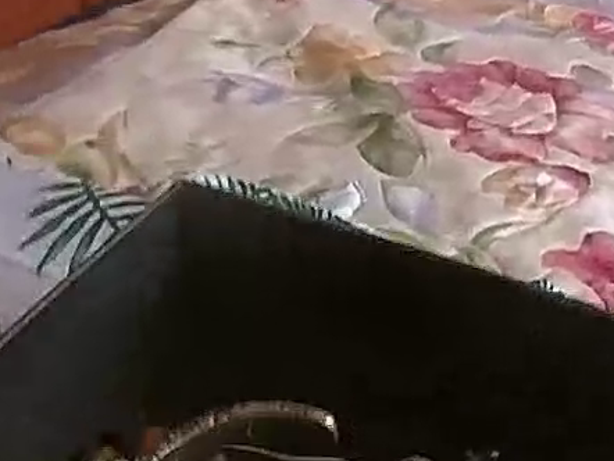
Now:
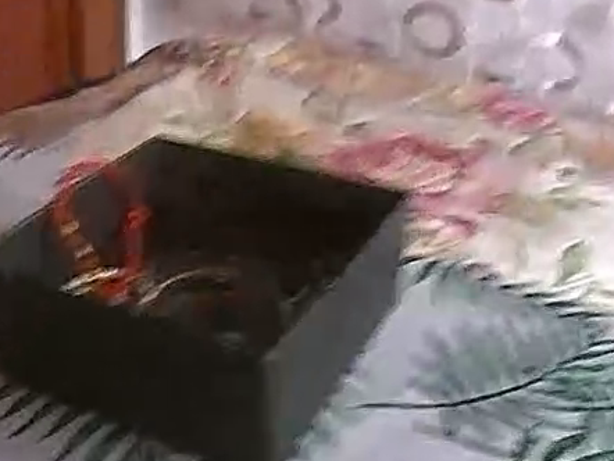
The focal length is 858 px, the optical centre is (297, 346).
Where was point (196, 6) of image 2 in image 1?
out of view
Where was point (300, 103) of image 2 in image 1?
[372, 19]
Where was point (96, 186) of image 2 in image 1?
[58, 317]
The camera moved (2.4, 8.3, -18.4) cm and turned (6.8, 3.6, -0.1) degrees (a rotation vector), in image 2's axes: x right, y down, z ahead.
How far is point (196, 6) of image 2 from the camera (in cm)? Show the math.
In image 1: out of view, so can't triangulate
Depth by eye ~ 230.6 cm
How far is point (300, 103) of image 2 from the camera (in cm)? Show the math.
In image 1: (372, 19)
Lens distortion: too large to triangulate
Depth by eye ~ 134.8 cm
